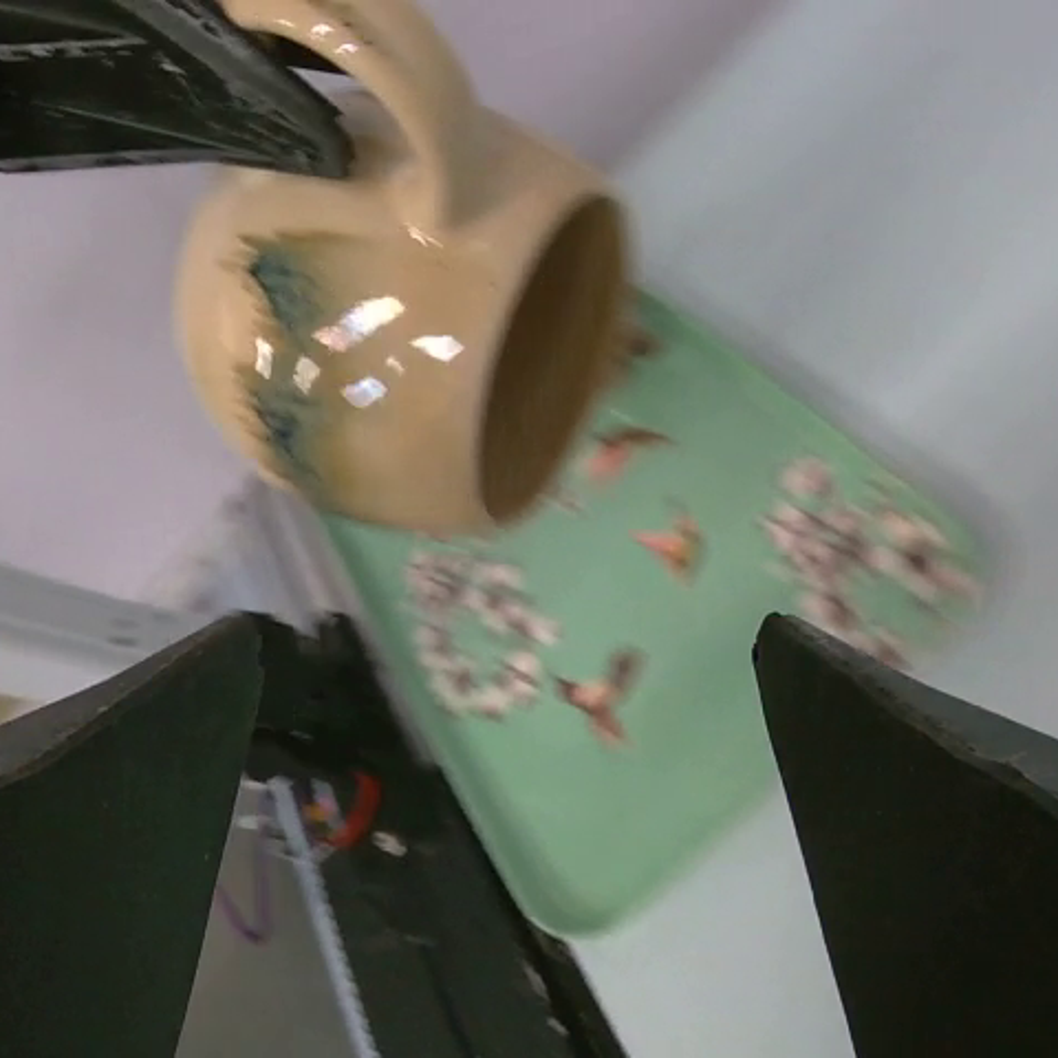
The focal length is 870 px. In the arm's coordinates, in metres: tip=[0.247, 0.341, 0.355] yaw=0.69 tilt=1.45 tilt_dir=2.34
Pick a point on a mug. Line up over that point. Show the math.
Mug: pixel (404, 325)
Spot straight below the gripper: (922, 886)
Offset right in the image ≈ -0.006 m
Offset up in the image ≈ 0.054 m
Image right, in the arm's axes = (cos(yaw), sin(yaw)) = (cos(0.69), sin(0.69)) = (0.771, 0.637)
Image up, in the arm's axes = (-sin(yaw), cos(yaw)) = (-0.637, 0.771)
Move = offset right × image right + offset up × image up = -0.006 × (0.771, 0.637) + 0.054 × (-0.637, 0.771) = (-0.039, 0.038) m
Target = tip + move = (0.247, 0.341) + (-0.039, 0.038) = (0.208, 0.379) m
Length of the move = √((-0.039)² + 0.038²) = 0.054 m
Lined up before the move (within 0.02 m)? 0.054 ≥ 0.02, so no
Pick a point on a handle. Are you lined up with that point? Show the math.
Handle: pixel (380, 42)
Spot straight below the gripper: (922, 886)
Offset right in the image ≈ 0.016 m (measured in the arm's xy plane; from this camera angle, the point appears left of the landing spot)
Offset up in the image ≈ 0.075 m
Image right, in the arm's axes = (cos(yaw), sin(yaw)) = (cos(0.69), sin(0.69)) = (0.771, 0.637)
Image up, in the arm's axes = (-sin(yaw), cos(yaw)) = (-0.637, 0.771)
Move = offset right × image right + offset up × image up = 0.016 × (0.771, 0.637) + 0.075 × (-0.637, 0.771) = (-0.035, 0.068) m
Target = tip + move = (0.247, 0.341) + (-0.035, 0.068) = (0.212, 0.409) m
Length of the move = √((-0.035)² + 0.068²) = 0.076 m
Lined up (within 0.02 m)? 0.076 ≥ 0.02, so no
